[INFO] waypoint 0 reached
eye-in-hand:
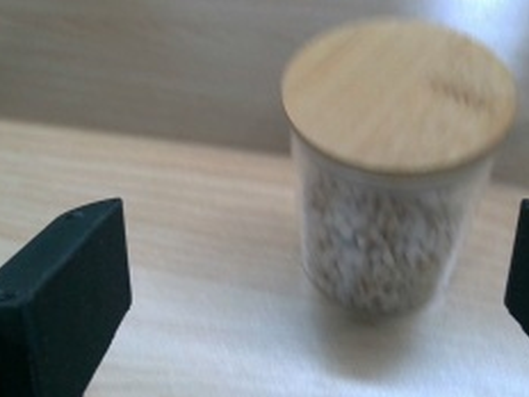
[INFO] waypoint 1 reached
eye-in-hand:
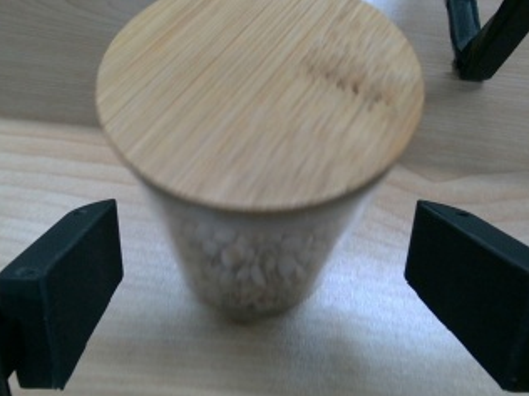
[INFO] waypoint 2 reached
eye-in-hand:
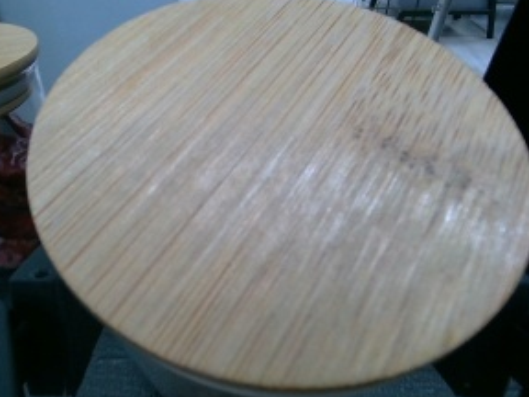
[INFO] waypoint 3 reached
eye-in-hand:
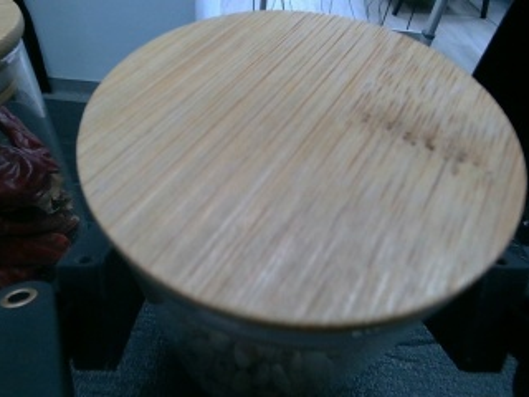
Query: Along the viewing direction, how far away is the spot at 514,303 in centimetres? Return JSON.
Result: {"estimate_cm": 7}
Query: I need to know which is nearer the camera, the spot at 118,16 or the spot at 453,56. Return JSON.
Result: {"estimate": "spot at 118,16"}
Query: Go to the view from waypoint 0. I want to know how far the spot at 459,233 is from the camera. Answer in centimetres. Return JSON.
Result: {"estimate_cm": 17}
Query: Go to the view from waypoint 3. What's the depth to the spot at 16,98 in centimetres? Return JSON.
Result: {"estimate_cm": 10}
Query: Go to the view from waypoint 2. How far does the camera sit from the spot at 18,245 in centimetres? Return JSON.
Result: {"estimate_cm": 15}
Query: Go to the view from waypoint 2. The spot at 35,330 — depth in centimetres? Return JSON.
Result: {"estimate_cm": 8}
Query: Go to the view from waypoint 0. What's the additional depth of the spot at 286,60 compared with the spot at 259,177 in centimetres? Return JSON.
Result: {"estimate_cm": 6}
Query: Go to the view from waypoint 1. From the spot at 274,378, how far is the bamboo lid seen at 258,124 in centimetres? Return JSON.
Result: {"estimate_cm": 10}
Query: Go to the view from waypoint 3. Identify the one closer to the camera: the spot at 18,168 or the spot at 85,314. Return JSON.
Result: {"estimate": "spot at 85,314"}
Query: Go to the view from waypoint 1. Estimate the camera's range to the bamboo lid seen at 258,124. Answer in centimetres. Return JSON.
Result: {"estimate_cm": 10}
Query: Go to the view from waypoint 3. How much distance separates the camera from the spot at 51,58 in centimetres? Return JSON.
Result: {"estimate_cm": 157}
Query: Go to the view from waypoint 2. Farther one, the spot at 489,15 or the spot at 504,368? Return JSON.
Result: {"estimate": "spot at 489,15"}
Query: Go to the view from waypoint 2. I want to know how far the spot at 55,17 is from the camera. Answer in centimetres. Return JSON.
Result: {"estimate_cm": 150}
